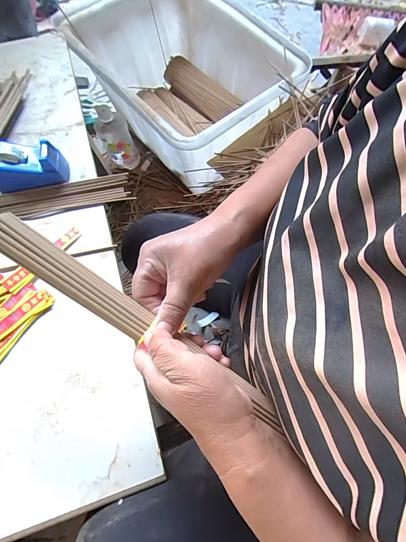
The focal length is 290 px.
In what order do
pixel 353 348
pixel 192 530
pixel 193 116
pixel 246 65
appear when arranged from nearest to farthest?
pixel 353 348
pixel 192 530
pixel 246 65
pixel 193 116

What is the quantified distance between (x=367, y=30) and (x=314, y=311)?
2.908 feet

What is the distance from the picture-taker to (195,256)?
235 millimetres

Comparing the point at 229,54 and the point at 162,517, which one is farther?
the point at 229,54

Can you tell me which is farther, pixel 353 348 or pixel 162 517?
pixel 162 517

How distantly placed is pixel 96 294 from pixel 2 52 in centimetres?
63.4

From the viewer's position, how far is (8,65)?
1.912 ft

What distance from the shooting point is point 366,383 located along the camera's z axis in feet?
0.445

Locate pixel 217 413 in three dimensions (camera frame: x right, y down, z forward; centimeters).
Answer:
(1.0, 9.4, 18.4)

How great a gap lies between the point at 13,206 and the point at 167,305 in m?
0.358

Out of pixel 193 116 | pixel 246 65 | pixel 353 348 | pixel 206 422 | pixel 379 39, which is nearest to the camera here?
pixel 353 348

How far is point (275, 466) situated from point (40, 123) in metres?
0.600

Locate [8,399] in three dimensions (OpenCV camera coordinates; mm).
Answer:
(-231, 156, 359)

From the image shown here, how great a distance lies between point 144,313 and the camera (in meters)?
0.242

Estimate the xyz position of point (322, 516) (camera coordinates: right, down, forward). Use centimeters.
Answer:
(7.9, 16.3, 17.7)

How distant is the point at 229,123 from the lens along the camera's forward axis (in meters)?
0.641

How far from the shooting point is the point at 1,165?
429 mm

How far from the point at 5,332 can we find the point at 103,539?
0.260 m

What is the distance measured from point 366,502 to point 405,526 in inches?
1.10

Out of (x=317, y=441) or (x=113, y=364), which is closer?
(x=317, y=441)

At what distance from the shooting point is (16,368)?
370 millimetres

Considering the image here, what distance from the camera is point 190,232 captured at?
251mm

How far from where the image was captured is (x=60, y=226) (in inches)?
17.72
